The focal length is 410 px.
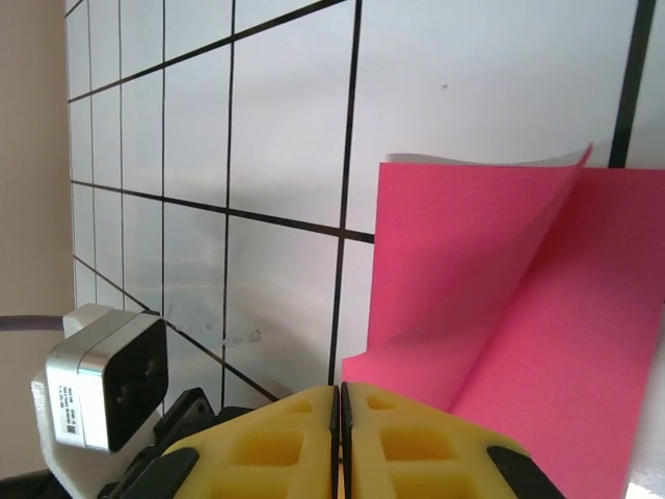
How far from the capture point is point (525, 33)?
12.2 centimetres

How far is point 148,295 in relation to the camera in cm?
36.3

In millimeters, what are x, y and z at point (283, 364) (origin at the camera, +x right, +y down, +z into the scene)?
(-26, 60, 222)

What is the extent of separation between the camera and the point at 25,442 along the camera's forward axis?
605 millimetres

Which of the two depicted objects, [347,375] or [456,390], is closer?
[456,390]

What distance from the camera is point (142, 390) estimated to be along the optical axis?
0.17m

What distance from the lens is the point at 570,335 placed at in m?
0.12

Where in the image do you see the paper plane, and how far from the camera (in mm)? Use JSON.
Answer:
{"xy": [520, 312], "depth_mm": 128}

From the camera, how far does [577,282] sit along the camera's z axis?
11.6 centimetres

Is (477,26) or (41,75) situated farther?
(41,75)

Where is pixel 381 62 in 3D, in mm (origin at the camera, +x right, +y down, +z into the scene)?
(20, -75, 161)

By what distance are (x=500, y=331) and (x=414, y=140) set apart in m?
0.07

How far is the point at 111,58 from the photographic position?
1.282 feet

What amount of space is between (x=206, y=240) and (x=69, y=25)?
0.42 metres

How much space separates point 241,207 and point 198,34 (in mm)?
122

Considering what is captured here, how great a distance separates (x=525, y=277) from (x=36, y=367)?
0.69 meters

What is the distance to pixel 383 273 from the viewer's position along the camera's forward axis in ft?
0.55

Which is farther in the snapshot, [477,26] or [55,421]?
[55,421]
